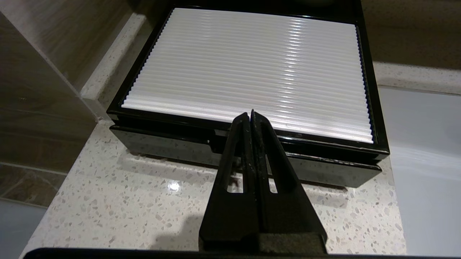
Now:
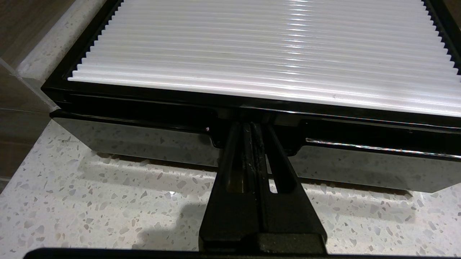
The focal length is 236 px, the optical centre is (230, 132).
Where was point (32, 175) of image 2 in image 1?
[86, 165]
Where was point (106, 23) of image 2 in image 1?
[143, 66]
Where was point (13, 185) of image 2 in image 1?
[74, 172]
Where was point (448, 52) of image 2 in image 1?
[365, 97]
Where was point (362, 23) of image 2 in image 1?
[315, 73]
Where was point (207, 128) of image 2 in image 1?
[208, 141]
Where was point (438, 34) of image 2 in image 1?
[363, 83]
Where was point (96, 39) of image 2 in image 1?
[137, 77]
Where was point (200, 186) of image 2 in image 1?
[202, 178]
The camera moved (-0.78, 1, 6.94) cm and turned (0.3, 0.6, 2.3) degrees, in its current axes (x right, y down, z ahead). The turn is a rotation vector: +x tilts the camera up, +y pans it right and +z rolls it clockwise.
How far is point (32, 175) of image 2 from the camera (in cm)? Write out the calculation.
Same point in image 1: (86, 165)
Lens distortion: small
Without the rotation = (86, 165) rotated by (-0.3, -0.6, -2.3) degrees = (84, 172)
Shift in x = 84 - 32 = 52 px
Pixels from centre = 84 - 230 = -146 px
Depth = (focal length * move right - pixels from centre * move ahead) / shift = (236 * (-0.78) - (-146) * 6.94) / 52 = (-184.08 - (-1013.24)) / 52 = 829.16 / 52 = 15.9 cm
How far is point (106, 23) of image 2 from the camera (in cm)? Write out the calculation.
Same point in image 1: (143, 66)
Lens distortion: small
Without the rotation = (143, 66) rotated by (-0.3, -0.6, -2.3) degrees = (138, 71)
Shift in y = 71 - 23 = 48 px
Pixels from centre = 71 - 132 = -61 px
Depth = (focal length * move down - pixels from centre * move ahead) / shift = (236 * 1 - (-61) * 6.94) / 48 = (236 - (-423.34)) / 48 = 659.34 / 48 = 13.7 cm
